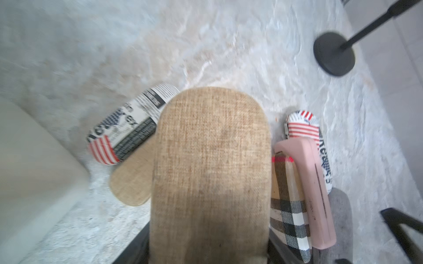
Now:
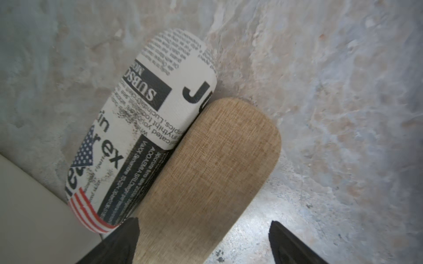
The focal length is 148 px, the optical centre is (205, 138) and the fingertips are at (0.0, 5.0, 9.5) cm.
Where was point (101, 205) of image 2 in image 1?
[118, 144]
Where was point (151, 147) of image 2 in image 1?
[152, 122]
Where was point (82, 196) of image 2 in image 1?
[105, 139]
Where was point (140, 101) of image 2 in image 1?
[151, 104]
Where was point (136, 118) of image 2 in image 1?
[148, 110]
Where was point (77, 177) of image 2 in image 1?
[105, 129]
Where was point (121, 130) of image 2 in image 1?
[139, 113]
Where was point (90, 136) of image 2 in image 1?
[118, 112]
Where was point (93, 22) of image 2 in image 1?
[127, 66]
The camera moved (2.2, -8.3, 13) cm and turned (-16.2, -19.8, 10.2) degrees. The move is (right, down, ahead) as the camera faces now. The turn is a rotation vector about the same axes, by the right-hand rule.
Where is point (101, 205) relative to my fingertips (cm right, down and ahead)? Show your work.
Same point in image 1: (118, 144)
Lens distortion: small
Without the rotation = (118, 144) rotated by (16.2, 19.8, -10.2) degrees = (175, 113)
Shift in y = 113 - 205 = -92 px
Pixels from centre = 113 - 138 = -25 px
Depth = (focal length · move down - pixels from centre · move ahead) / shift = (148 · (-8.3) - (-25) · 13) / (-92) = (-1228.4 - (-325)) / (-92) = -903.4 / (-92) = 9.8 cm
Right of the camera ≈ -6.9 cm
Down from the camera ≈ 4.2 cm
Offset = (right, down, depth) - fingertips = (-6.9, 4.2, 9.8) - (0.0, 5.0, 9.5) = (-6.9, -0.8, 0.3) cm
Between the fingers? no
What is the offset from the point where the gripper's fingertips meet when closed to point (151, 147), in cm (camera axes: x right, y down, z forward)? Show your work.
Same point in image 1: (152, 122)
Lens distortion: small
Without the rotation = (152, 122) rotated by (16.2, 19.8, -10.2) degrees = (198, 85)
Shift in y = 85 - 147 = -62 px
Pixels from centre = 85 - 138 = -53 px
Depth = (focal length · move down - pixels from centre · move ahead) / shift = (148 · (-8.3) - (-53) · 13) / (-62) = (-1228.4 - (-689)) / (-62) = -539.4 / (-62) = 8.7 cm
Right of the camera = (x - centre x) · depth / focal length = (151 - 205) · 8.7 / 148 = -3.2 cm
Down from the camera = (y - centre y) · depth / focal length = (147 - 138) · 8.7 / 148 = 0.5 cm
Offset = (right, down, depth) - fingertips = (-3.2, 0.5, 8.7) - (0.0, 5.0, 9.5) = (-3.2, -4.5, -0.8) cm
Between the fingers? no
